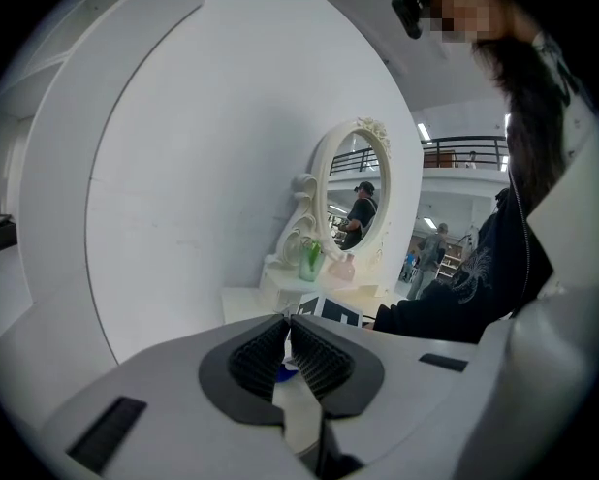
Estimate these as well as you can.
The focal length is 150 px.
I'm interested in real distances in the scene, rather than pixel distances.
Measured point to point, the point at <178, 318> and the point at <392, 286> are 143.2cm apart.
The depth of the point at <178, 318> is 38.7cm.
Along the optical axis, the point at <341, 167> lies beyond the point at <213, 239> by 15.7cm.
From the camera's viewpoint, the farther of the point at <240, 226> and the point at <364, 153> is the point at <364, 153>.
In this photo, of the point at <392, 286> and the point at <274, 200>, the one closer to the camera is the point at <274, 200>.
